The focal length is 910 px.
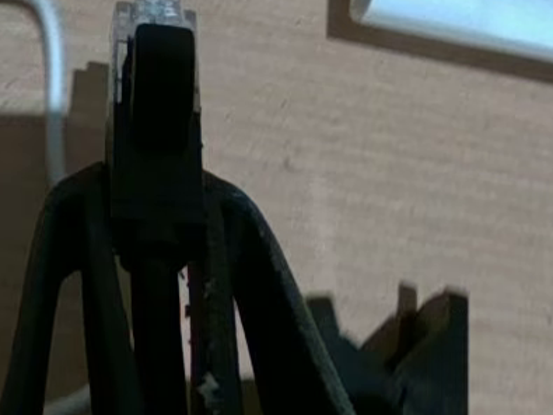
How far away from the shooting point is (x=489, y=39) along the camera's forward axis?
0.198 m

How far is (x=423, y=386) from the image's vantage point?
0.540ft

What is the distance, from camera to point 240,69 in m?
0.201

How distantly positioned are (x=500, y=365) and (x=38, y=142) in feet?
0.337

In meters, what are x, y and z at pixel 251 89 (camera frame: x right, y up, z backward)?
(-0.006, 0.025, -0.200)

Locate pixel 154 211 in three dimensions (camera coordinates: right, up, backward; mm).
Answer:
(-15, 0, -107)

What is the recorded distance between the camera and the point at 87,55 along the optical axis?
18.9 centimetres

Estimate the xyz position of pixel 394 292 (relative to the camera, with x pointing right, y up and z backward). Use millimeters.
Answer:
(22, -17, -193)

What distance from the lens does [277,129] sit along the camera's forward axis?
0.198 metres

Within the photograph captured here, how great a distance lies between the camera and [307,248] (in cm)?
19.0

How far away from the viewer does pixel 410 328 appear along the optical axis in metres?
0.187

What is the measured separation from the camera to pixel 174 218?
10.7 cm

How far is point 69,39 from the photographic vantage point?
18.9 centimetres
